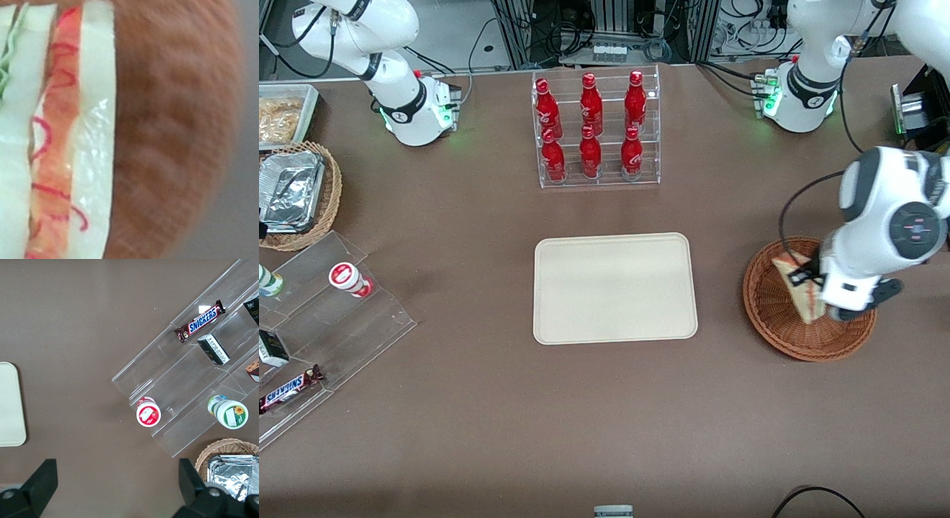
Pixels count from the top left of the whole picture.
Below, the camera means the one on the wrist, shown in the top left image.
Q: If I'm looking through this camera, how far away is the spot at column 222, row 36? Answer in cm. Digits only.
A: 24.9
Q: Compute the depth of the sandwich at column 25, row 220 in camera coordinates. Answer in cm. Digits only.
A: 12.2
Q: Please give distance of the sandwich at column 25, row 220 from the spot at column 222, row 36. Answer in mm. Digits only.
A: 158
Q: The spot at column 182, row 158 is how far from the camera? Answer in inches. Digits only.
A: 11.0
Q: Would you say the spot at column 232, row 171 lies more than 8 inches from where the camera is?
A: Yes
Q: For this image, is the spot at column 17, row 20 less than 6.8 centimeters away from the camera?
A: No
